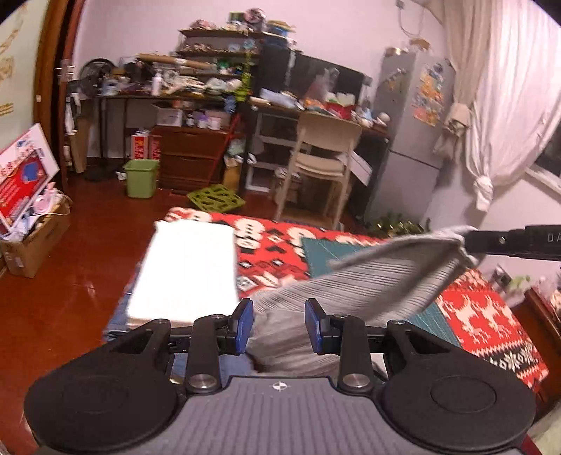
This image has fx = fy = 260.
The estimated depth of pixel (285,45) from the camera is 1.3 metres.
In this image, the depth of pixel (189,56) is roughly 1.5 metres.
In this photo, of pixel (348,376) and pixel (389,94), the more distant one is pixel (389,94).
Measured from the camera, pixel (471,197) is 1.4 metres away.
